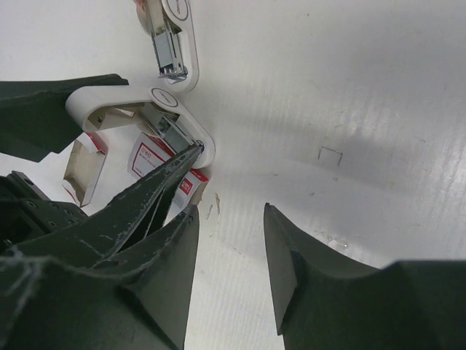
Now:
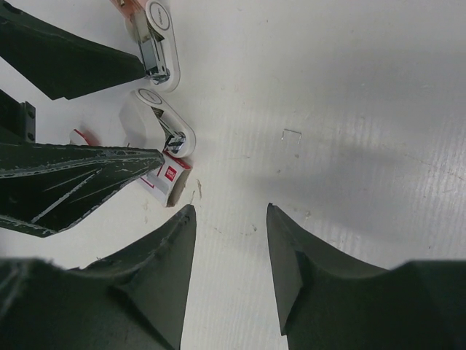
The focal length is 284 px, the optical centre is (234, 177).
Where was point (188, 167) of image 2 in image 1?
[206, 179]
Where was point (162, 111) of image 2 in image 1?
[177, 115]
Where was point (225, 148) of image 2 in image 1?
[249, 161]
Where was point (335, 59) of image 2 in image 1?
[392, 67]
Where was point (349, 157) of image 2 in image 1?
[400, 186]
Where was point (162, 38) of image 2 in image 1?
[179, 30]
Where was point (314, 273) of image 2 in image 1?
on the gripper
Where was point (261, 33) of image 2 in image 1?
[299, 29]
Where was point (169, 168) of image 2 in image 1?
[184, 179]
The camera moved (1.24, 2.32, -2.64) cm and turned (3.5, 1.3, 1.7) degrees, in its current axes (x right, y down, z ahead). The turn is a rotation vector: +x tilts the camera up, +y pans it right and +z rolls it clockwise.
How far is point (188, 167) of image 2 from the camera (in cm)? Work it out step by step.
In image 1: (206, 179)
Lens distortion: small
Corrected for the turn = (206, 179) rotated by (-3.5, -1.3, -1.7) degrees = (200, 197)
Shift in y = 197 - 167 = 30 px
Pixels from centre = 197 - 177 = 20 px
Depth = (focal length × move down - pixels from centre × move ahead) / shift = (284 × 2.32 - 20 × (-2.64)) / 30 = (658.88 - (-52.8)) / 30 = 711.68 / 30 = 23.7 cm
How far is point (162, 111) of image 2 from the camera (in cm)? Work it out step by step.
In image 1: (177, 115)
Lens distortion: small
Corrected for the turn = (177, 115) rotated by (-3.5, -1.3, -1.7) degrees = (169, 134)
Shift in y = 134 - 111 = 23 px
Pixels from centre = 134 - 177 = -43 px
Depth = (focal length × move down - pixels from centre × move ahead) / shift = (284 × 2.32 - (-43) × (-2.64)) / 23 = (658.88 - 113.52) / 23 = 545.36 / 23 = 23.7 cm
